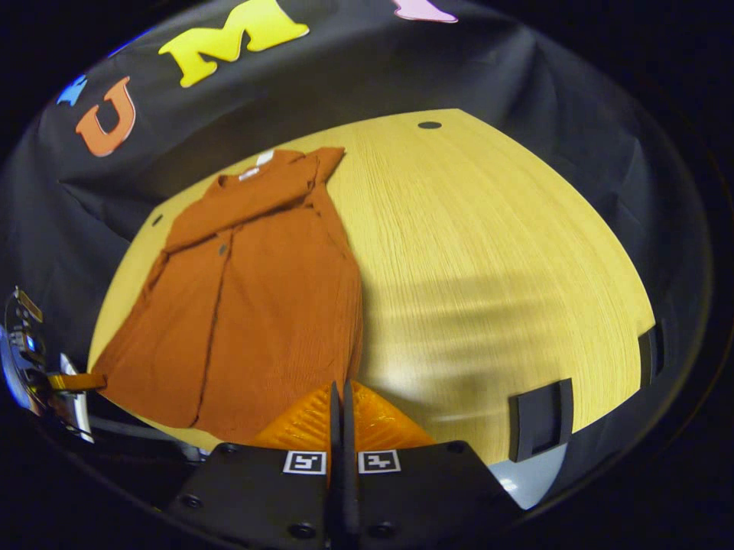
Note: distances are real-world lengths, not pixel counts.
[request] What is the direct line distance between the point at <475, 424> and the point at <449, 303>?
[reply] 5.0 in
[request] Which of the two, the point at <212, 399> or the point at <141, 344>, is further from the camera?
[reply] the point at <141, 344>
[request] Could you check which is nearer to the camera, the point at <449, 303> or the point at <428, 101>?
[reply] the point at <449, 303>
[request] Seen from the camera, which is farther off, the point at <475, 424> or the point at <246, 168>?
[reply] the point at <246, 168>
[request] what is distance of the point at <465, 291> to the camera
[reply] 8.8 in
